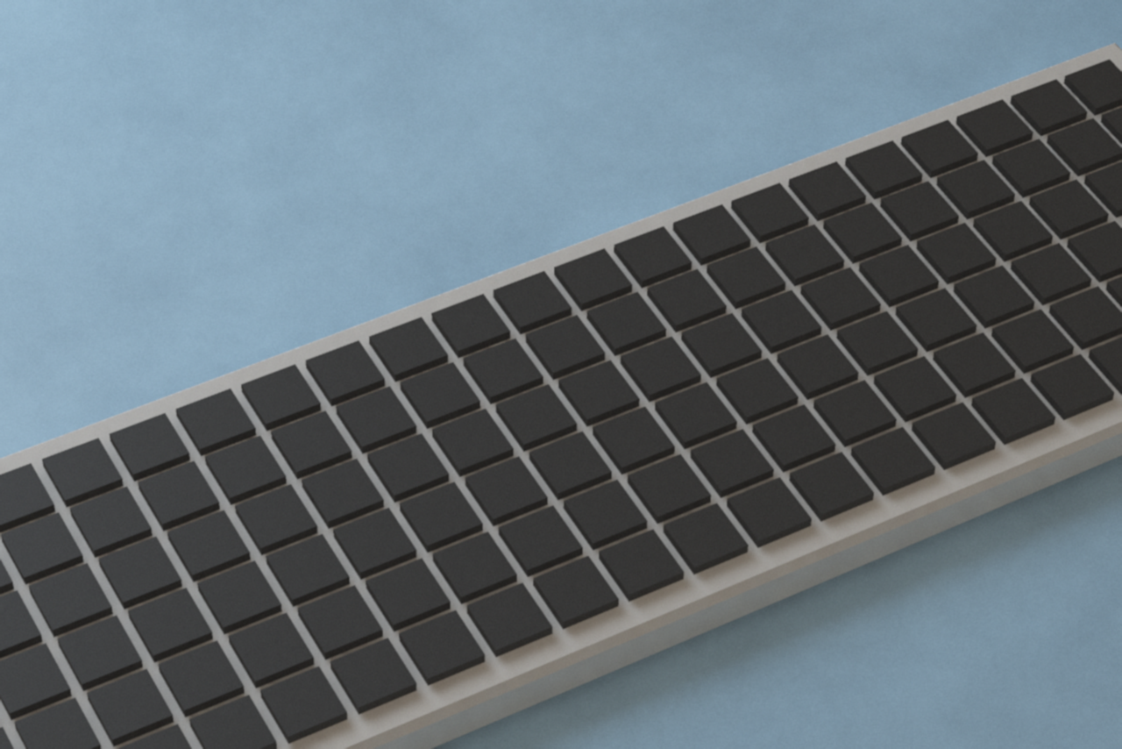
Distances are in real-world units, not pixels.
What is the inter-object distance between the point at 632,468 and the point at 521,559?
0.144 feet

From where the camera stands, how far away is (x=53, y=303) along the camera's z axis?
0.899 metres

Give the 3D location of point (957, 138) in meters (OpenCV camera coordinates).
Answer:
(0.115, -0.068, 0.925)

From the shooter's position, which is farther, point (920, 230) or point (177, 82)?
point (177, 82)

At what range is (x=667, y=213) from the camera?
90.7 centimetres

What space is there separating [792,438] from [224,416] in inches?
5.92

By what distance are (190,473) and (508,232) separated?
13.6 cm

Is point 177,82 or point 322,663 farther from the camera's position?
point 177,82

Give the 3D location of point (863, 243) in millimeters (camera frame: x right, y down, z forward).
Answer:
(85, -37, 895)

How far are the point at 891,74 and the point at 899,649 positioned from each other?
0.719 feet

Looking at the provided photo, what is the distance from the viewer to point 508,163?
94.0 centimetres

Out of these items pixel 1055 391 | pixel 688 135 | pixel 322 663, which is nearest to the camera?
pixel 322 663

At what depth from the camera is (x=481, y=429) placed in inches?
33.32

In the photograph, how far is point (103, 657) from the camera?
2.603 feet

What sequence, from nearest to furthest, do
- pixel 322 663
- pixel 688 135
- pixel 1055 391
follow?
1. pixel 322 663
2. pixel 1055 391
3. pixel 688 135

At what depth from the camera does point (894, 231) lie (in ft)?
2.949

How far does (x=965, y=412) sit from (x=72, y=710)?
24.8 cm

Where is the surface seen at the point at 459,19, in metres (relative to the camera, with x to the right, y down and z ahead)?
(-0.031, -0.109, 0.983)

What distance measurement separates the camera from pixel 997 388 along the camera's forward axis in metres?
0.859

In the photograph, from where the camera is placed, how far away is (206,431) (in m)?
0.844

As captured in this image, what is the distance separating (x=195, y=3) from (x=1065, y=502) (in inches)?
12.47

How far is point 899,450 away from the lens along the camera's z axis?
843 millimetres
